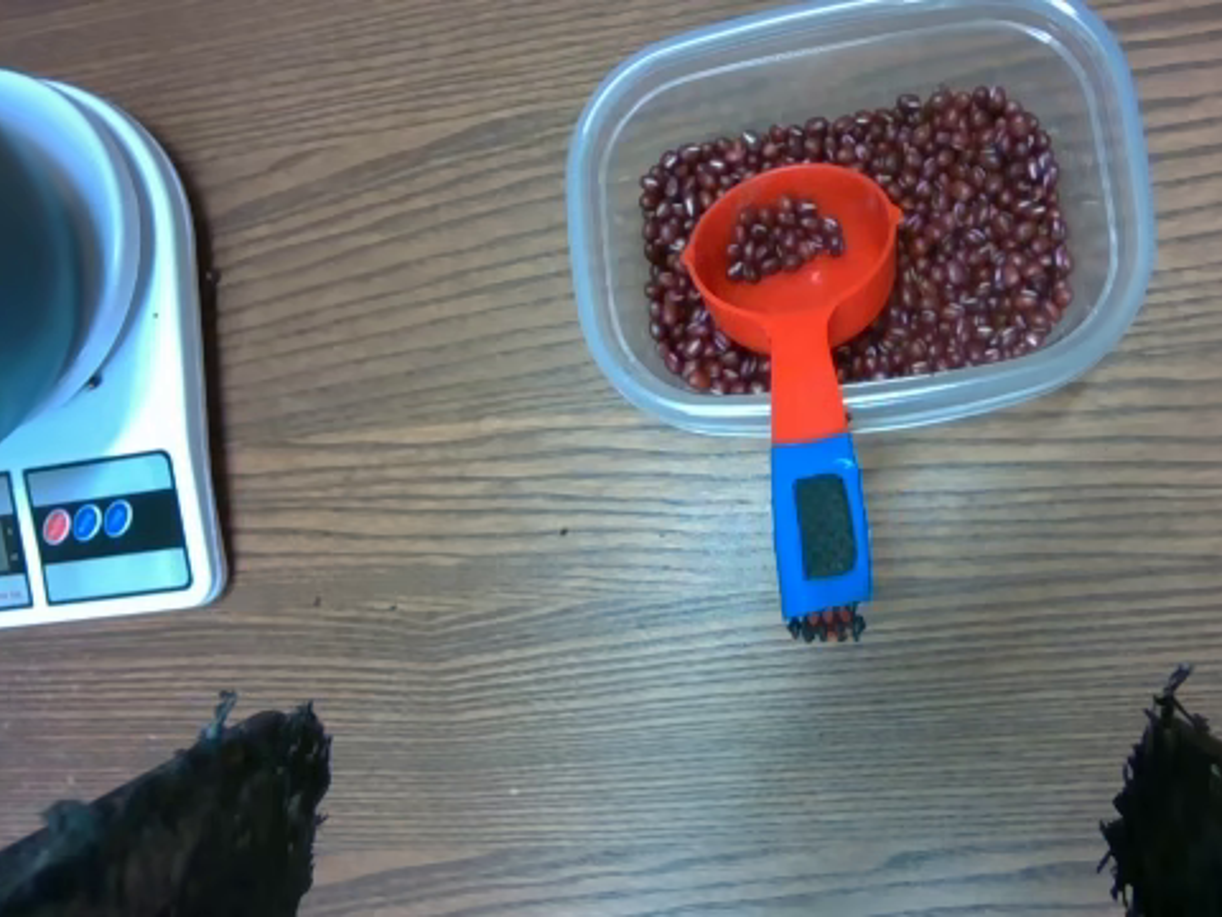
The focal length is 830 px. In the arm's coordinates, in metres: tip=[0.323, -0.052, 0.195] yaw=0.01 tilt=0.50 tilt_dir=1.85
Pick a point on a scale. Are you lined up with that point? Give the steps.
Scale: pixel (75, 520)
Going straight down, the gripper lands at: (797, 623)
Error right in the image ≈ -0.293 m
Error up in the image ≈ 0.019 m
Image right, in the arm's axes = (cos(yaw), sin(yaw)) = (cos(0.01), sin(0.01)) = (1.000, 0.010)
Image up, in the arm's axes = (-sin(yaw), cos(yaw)) = (-0.010, 1.000)
Move = error right · image right + error up · image up = -0.293 · (1.000, 0.010) + 0.019 · (-0.010, 1.000) = (-0.293, 0.016) m
Goal = tip + move = (0.323, -0.052) + (-0.293, 0.016) = (0.030, -0.036) m
Length of the move = √((-0.293)² + 0.016²) = 0.293 m
Lined up (within 0.02 m)? 0.293 ≥ 0.02, so no
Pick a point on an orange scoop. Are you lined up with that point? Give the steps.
Orange scoop: pixel (795, 314)
Going straight down, the gripper lands at: (797, 623)
Error right in the image ≈ -0.003 m
Error up in the image ≈ 0.082 m
Image right, in the arm's axes = (cos(yaw), sin(yaw)) = (cos(0.01), sin(0.01)) = (1.000, 0.010)
Image up, in the arm's axes = (-sin(yaw), cos(yaw)) = (-0.010, 1.000)
Move = error right · image right + error up · image up = -0.003 · (1.000, 0.010) + 0.082 · (-0.010, 1.000) = (-0.004, 0.082) m
Goal = tip + move = (0.323, -0.052) + (-0.004, 0.082) = (0.319, 0.030) m
Length of the move = √((-0.004)² + 0.082²) = 0.082 m
Lined up (within 0.02 m)? 0.082 ≥ 0.02, so no
